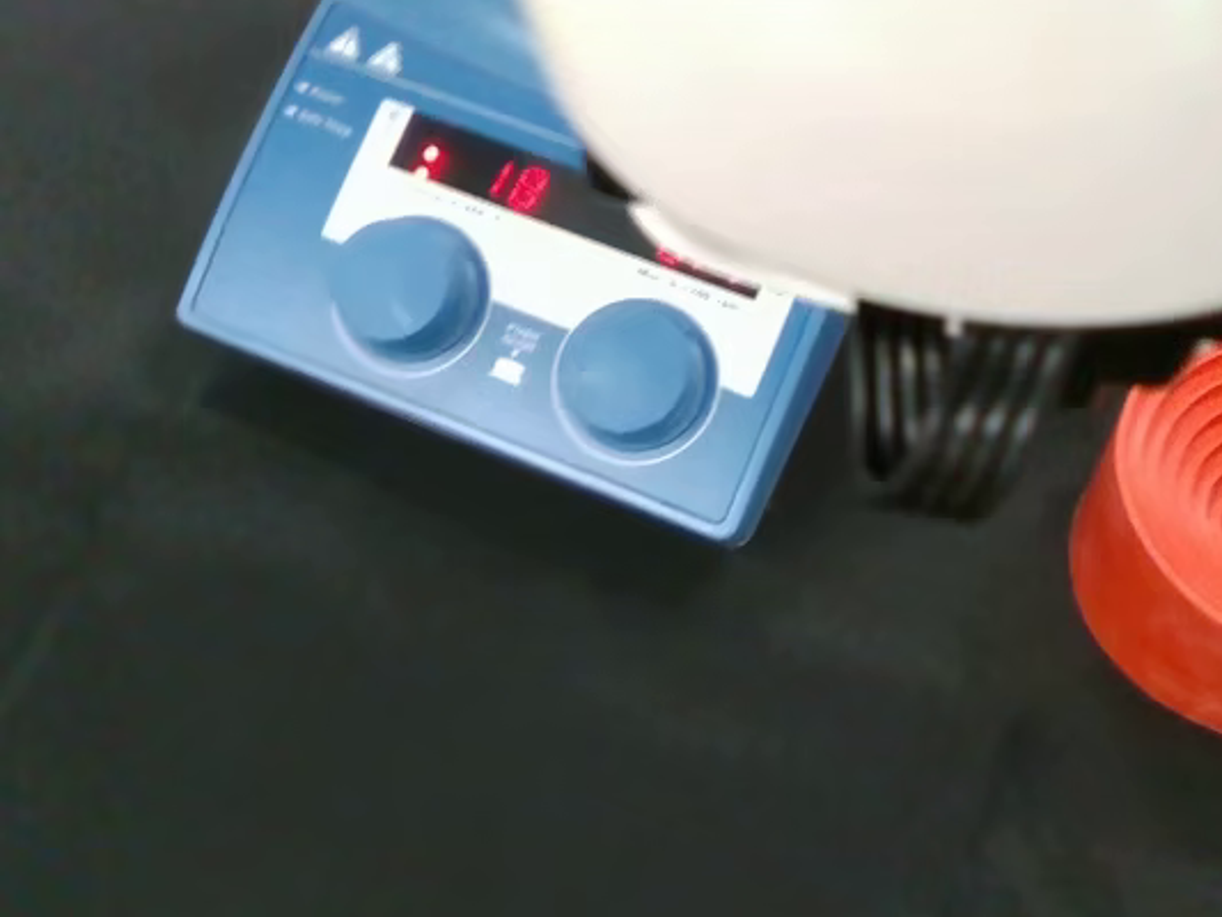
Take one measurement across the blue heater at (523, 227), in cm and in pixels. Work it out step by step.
Real span ≈ 16.1 cm
Endpoints: (262, 117), (831, 357)
Span in the image = √((831 - 262)² + (357 - 117)²) = 618 px
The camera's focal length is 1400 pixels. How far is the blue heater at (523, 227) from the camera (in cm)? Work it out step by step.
Distance from the camera = focal length × real span / span in the image = 1400 × 16.1 / 618 = 36.5 cm
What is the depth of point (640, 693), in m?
0.340
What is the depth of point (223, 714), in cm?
33.9
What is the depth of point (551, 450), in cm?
34.4
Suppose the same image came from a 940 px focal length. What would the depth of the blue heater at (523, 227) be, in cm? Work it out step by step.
Distance from the camera = focal length × real span / span in the image = 940 × 16.1 / 618 = 24.5 cm
